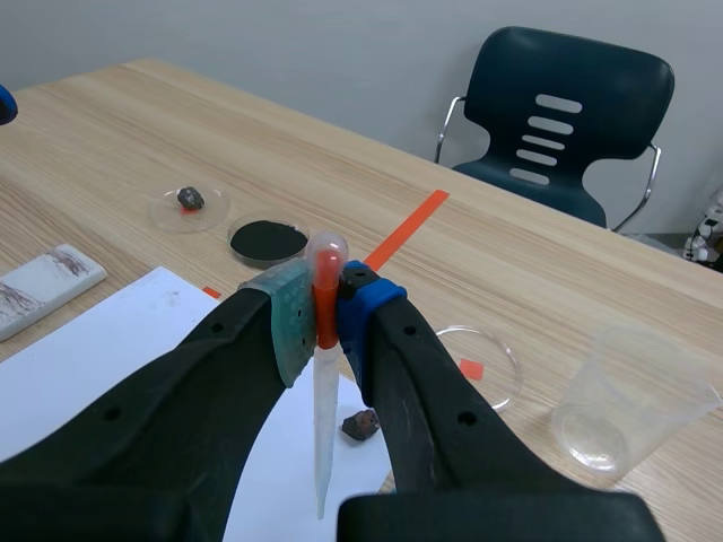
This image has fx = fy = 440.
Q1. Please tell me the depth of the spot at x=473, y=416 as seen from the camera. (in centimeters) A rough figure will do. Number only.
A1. 7

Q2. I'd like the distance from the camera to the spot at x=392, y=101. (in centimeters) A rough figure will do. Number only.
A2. 122

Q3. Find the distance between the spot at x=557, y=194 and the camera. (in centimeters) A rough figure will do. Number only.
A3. 119

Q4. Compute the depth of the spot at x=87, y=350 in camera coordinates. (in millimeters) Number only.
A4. 366

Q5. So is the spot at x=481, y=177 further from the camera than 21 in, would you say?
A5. Yes.

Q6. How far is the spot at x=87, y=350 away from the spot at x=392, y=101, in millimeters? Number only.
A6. 1054

